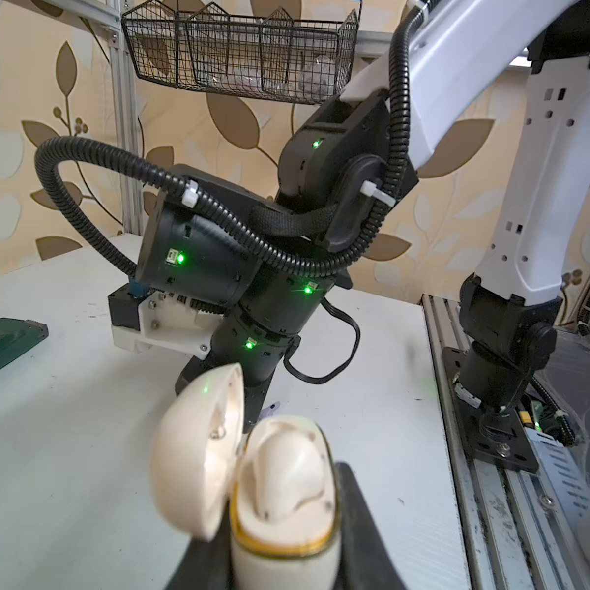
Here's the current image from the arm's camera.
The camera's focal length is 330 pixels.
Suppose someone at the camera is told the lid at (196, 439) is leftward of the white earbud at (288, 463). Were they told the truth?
yes
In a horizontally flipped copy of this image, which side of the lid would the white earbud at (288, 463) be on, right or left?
left
